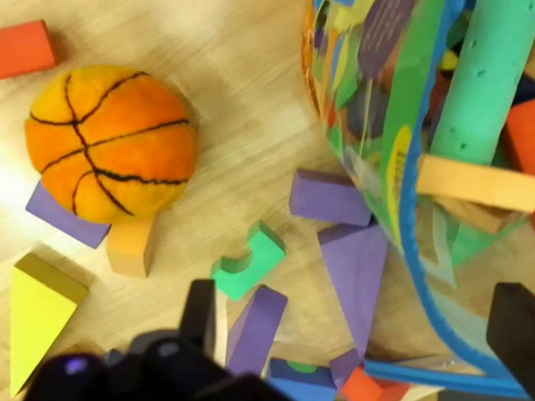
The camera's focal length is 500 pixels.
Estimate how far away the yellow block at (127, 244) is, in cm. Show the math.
Real size ≈ 4.3 cm
Edges: (106, 243), (152, 247)
Apparent size = √((152 - 106)² + (247 - 243)²) = 46 px
Depth = focal length · real size / apparent size = 500 · 4.3 / 46 = 46.7 cm
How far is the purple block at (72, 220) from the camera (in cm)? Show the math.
Real size ≈ 7.4 cm
Edges: (32, 195), (102, 239)
Apparent size = √((102 - 32)² + (239 - 195)²) = 83 px
Depth = focal length · real size / apparent size = 500 · 7.4 / 83 = 44.6 cm
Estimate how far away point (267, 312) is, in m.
0.532
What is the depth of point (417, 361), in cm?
57.2
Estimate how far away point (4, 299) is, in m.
0.544
